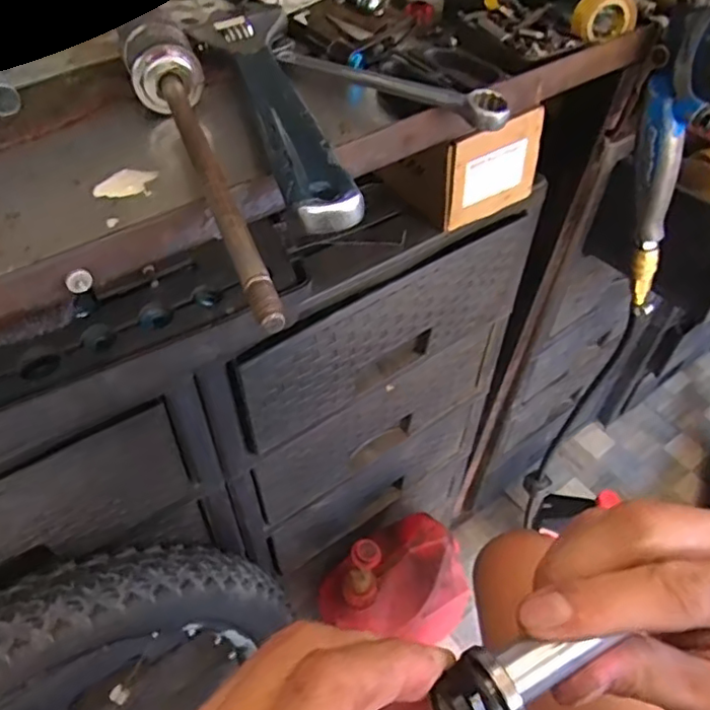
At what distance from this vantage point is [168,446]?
46.6 cm

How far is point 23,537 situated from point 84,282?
224mm

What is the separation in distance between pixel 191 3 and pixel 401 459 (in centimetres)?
54.4

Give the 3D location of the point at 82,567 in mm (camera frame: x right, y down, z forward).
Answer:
(-204, 159, 464)

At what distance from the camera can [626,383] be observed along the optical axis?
1225 millimetres

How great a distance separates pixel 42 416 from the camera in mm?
361

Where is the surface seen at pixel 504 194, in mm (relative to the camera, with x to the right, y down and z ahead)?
(124, -134, 514)

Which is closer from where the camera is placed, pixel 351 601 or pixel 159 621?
pixel 159 621

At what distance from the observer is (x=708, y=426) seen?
52.94 inches

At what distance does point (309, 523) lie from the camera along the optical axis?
0.750 m

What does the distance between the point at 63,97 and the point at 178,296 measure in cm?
14.9

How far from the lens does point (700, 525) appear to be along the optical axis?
8.54 inches

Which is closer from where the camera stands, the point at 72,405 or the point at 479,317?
the point at 72,405

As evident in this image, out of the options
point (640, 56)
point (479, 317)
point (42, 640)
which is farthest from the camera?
point (479, 317)

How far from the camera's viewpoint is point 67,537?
452mm

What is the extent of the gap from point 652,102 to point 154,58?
0.378m

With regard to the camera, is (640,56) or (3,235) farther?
(640,56)

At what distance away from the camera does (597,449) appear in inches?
50.84

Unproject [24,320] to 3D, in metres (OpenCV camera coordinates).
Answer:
(-0.199, -0.021, 0.373)

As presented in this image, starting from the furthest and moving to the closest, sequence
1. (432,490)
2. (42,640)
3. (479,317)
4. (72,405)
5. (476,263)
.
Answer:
1. (432,490)
2. (479,317)
3. (476,263)
4. (42,640)
5. (72,405)

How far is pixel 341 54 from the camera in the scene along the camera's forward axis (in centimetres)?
44.3

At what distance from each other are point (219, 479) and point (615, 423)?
1.025 meters

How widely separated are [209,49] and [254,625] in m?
0.529
